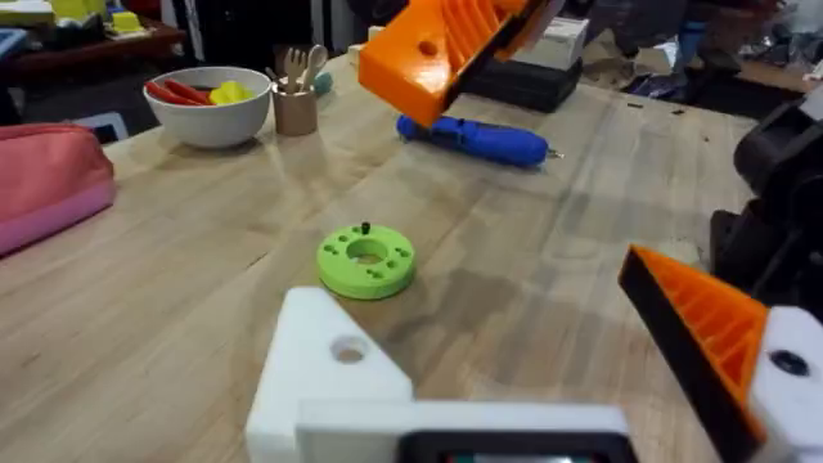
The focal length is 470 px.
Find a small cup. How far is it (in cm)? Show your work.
Position in the image: (296, 104)
Opposite edges: (295, 93), (295, 135)
Apparent span = 135 - 93 = 42 px
Physical span ≈ 5.8 cm
Distance = focal length * physical span / apparent span = 470 * 5.8 / 42 = 64.9 cm
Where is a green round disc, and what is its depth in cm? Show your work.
Position in the image: (364, 259)
Opposite edges: (318, 262), (414, 262)
Apparent span = 414 - 318 = 96 px
Physical span ≈ 8.5 cm
Distance = focal length * physical span / apparent span = 470 * 8.5 / 96 = 41.6 cm
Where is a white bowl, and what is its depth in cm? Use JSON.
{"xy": [207, 126], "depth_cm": 55.8}
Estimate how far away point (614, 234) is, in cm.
50.5
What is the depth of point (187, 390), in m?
0.323
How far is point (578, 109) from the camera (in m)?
0.802
